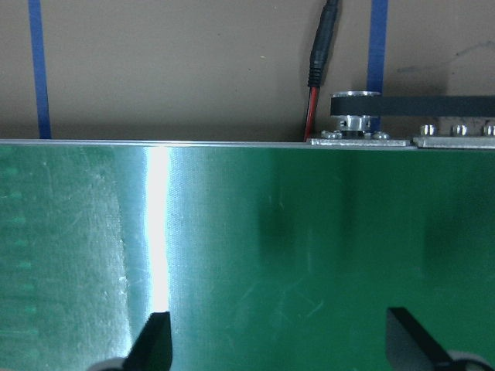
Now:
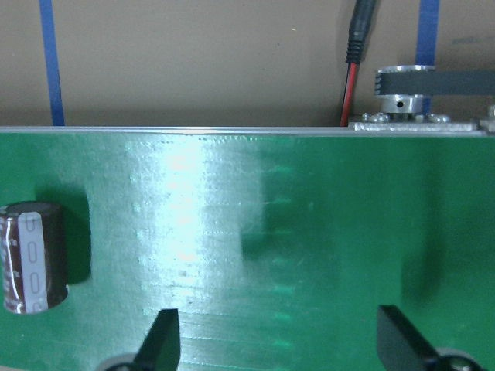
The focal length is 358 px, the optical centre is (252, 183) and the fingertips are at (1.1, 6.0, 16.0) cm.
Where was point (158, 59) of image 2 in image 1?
[141, 80]
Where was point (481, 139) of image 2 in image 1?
[414, 152]
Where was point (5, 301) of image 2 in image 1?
out of view
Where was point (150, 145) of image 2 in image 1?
[134, 157]
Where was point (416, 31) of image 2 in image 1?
[367, 61]
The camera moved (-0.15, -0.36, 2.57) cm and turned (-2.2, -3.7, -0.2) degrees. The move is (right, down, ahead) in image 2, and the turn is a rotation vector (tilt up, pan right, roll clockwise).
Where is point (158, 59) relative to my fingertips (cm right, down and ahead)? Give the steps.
Match in image 1: (141, 80)
Lens distortion: small
Without the rotation = (141, 80) rotated by (2.2, 3.7, 0.2) degrees = (165, 67)
Disparity in y = 67 - 59 = 8 px, too small to triangulate
Depth by eye: about 23.3 cm
Right of the camera = (x - centre x) * depth / focal length = (158 - 252) * 23.3 / 358 = -6.1 cm
Down from the camera = (y - centre y) * depth / focal length = (59 - 183) * 23.3 / 358 = -8.1 cm
From the fingertips = (right, down, depth) - fingertips = (-6.1, -8.1, 23.3) - (1.1, 6.0, 16.0) = (-7.2, -14.1, 7.3) cm
Is that point where the fingertips would close? no
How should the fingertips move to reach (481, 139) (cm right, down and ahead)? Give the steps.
Match in image 1: (414, 152)
Lens distortion: small
Without the rotation = (414, 152) rotated by (2.2, 3.7, 0.2) degrees = (444, 137)
Disparity in x = 444 - 481 = -37 px
Pixels from centre = 444 - 252 = 192 px
Depth = (focal length * move right - pixels from centre * move ahead) / disparity = (358 * (-0.15) - 192 * 2.57) / (-37) = (-53.7 - 493.44) / (-37) = -547.14 / (-37) = 14.8 cm
Right of the camera = (x - centre x) * depth / focal length = (481 - 252) * 14.8 / 358 = 9.5 cm
Down from the camera = (y - centre y) * depth / focal length = (139 - 183) * 14.8 / 358 = -1.8 cm
From the fingertips = (right, down, depth) - fingertips = (9.5, -1.8, 14.8) - (1.1, 6.0, 16.0) = (8.4, -7.8, -1.2) cm
Is that point where the fingertips would close? no
